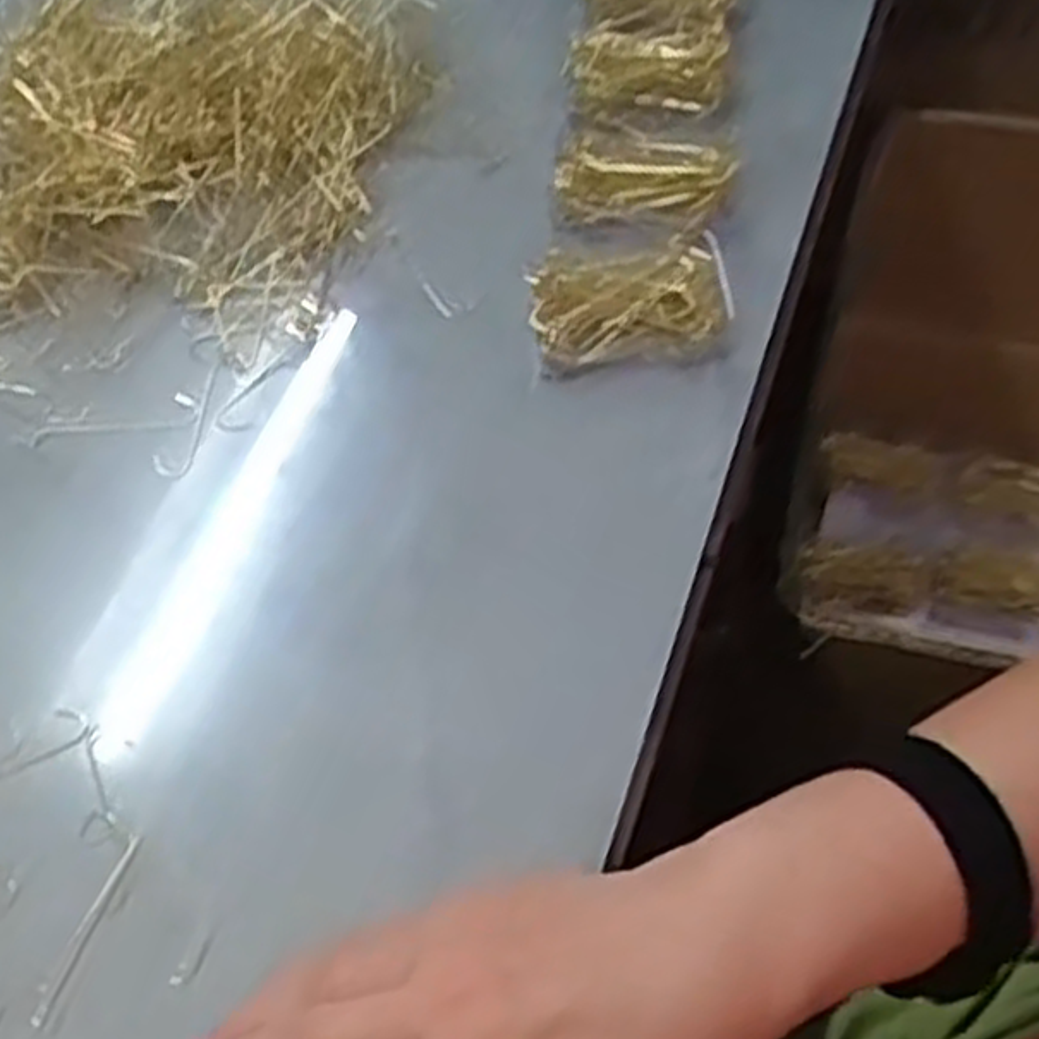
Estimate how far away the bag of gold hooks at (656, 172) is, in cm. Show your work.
Edges: (553, 176), (735, 178)
Actual size ≈ 7.6 cm
Apparent size = √((735 - 553)² + (178 - 176)²) = 182 px
Focal length ≈ 1310 px
Depth = focal length × actual size / apparent size = 1310 × 7.6 / 182 = 54.7 cm
